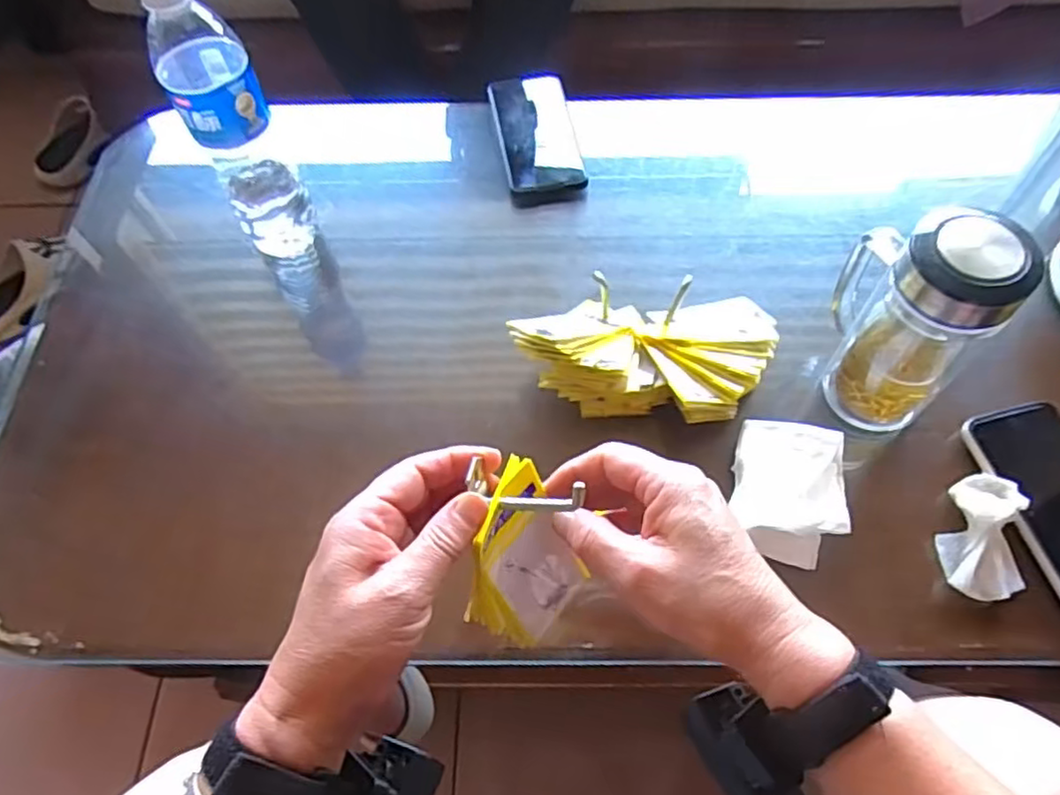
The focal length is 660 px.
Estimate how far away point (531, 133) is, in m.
0.66
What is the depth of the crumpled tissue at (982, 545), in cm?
47.1
